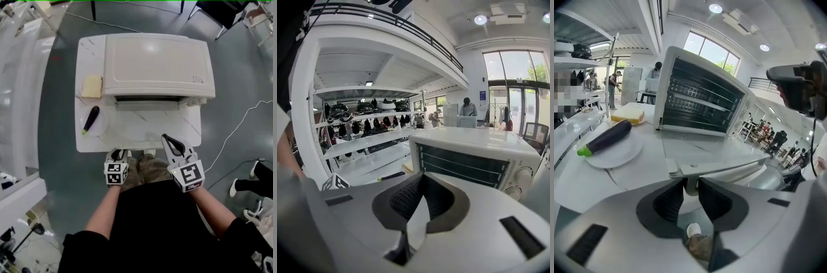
closer to viewer the point at (460, 107) vs the oven @ (475, 154): oven @ (475, 154)
depth order the point at (452, 67) vs the point at (396, 80) - farther: point at (396, 80)
measured depth of the point at (399, 143) (m): 2.3
the point at (481, 106) depth from viewpoint (m): 3.0
